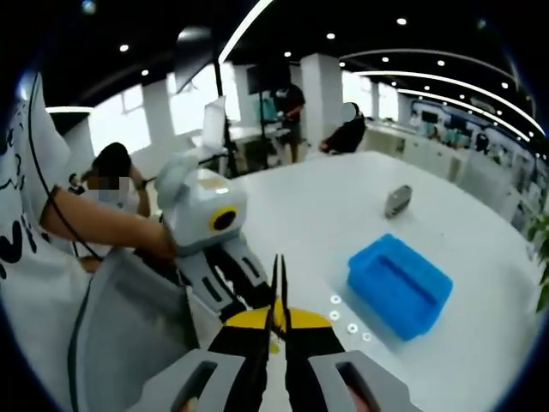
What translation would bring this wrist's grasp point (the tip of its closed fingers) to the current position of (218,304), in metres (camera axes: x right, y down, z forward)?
(-0.056, 0.014, 0.019)

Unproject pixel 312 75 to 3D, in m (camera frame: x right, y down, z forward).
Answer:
(0.754, -3.032, 2.892)

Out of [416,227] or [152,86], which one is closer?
[416,227]

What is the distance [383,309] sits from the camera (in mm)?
213

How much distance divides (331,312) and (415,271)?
0.174 metres

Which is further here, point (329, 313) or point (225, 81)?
point (225, 81)

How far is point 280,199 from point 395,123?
5433mm

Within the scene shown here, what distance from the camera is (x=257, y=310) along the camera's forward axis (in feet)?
0.320

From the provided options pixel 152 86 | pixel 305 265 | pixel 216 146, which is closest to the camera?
pixel 305 265

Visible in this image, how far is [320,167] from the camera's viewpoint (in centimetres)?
76.8

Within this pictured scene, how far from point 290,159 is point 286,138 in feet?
1.345

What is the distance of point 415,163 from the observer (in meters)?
1.918

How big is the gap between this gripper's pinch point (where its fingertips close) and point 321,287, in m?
0.183

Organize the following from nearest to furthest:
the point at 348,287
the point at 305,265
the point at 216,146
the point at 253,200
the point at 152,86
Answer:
the point at 348,287
the point at 305,265
the point at 253,200
the point at 216,146
the point at 152,86

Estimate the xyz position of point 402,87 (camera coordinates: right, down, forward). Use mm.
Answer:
(4229, -4411, 3774)

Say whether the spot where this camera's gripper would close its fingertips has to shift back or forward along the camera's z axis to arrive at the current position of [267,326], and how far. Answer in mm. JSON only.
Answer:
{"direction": "back", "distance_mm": 48}

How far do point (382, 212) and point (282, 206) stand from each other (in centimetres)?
28.6

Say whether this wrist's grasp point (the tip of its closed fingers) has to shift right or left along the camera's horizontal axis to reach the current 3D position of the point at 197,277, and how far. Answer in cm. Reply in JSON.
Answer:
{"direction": "left", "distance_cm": 7.7}

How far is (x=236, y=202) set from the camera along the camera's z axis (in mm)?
147

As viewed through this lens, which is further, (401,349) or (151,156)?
(151,156)

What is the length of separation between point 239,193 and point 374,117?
21.032ft

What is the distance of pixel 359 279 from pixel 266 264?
0.174m

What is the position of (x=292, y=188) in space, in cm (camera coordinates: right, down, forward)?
(5.2, -10.5, 61.2)

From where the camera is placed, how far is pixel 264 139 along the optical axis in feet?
5.743

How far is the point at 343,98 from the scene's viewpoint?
129.01 inches

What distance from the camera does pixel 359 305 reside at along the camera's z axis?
0.245m

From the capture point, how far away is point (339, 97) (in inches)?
127.24
